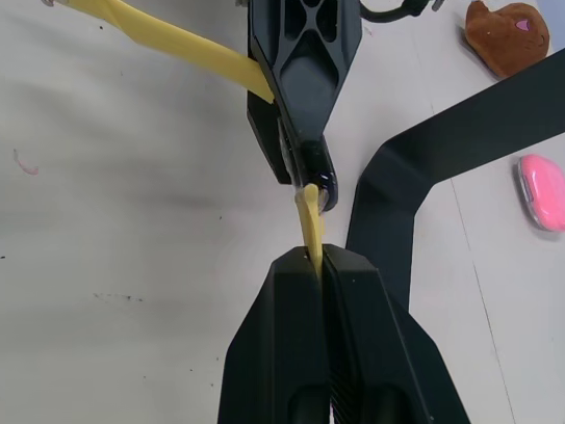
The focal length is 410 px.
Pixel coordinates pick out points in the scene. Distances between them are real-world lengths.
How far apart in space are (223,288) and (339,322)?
4.50 inches

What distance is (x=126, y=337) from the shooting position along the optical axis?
5.73 inches

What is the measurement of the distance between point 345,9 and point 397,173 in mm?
164

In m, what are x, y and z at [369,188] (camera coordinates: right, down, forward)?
(0.053, -0.014, 0.252)

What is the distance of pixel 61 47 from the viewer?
0.543 feet

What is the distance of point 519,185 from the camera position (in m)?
0.40

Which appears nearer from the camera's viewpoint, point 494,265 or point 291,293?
point 291,293

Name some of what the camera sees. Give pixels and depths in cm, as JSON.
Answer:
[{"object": "strap", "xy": [309, 218], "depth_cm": 9.0}]

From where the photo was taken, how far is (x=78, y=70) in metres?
0.17

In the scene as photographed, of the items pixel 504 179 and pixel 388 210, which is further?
pixel 504 179

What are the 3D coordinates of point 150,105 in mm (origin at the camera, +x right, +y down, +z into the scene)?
(-59, -48, 182)

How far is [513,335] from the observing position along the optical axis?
307 millimetres

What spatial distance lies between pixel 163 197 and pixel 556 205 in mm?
382

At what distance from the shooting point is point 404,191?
0.868ft

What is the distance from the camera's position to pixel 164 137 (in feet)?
0.59

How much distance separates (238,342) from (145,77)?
0.502 ft

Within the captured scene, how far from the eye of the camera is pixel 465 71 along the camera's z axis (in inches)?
16.14

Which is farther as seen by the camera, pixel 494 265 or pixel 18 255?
pixel 494 265
